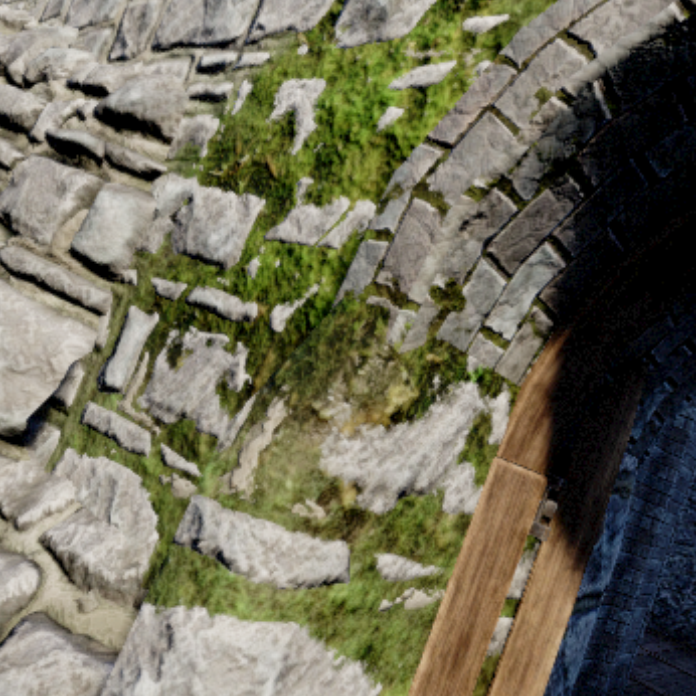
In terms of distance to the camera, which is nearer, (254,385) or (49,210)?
(254,385)

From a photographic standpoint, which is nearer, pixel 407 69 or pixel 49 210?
pixel 407 69

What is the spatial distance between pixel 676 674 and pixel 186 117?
13781mm

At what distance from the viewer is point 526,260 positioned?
6.17 ft

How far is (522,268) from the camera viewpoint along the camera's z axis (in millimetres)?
1897

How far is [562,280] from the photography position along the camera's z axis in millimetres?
2008

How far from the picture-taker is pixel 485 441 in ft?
6.78

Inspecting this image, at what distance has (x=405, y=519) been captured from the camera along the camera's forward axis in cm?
186

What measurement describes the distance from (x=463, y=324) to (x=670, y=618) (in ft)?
60.3

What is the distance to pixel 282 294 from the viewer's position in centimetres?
223

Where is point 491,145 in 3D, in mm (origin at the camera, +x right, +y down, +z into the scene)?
(380, -515, 1645)

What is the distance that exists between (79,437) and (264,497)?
1.46 meters

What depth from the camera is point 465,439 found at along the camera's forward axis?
1989 mm

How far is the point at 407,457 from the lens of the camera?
1816mm

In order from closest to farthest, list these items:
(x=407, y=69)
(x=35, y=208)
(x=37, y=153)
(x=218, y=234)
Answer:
(x=407, y=69), (x=218, y=234), (x=35, y=208), (x=37, y=153)

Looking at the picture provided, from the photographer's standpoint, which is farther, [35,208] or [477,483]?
[35,208]

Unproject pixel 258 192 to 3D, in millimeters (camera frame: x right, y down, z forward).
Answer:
(-305, -572, 2534)

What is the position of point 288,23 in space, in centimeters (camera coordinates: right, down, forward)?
(-21, -132, 280)

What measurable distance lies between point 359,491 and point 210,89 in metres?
2.12

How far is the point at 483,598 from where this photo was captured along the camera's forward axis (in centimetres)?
223

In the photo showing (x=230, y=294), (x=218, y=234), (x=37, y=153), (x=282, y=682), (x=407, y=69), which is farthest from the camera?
(x=37, y=153)

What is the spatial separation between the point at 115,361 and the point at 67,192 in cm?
89

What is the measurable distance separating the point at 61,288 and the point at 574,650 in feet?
9.45
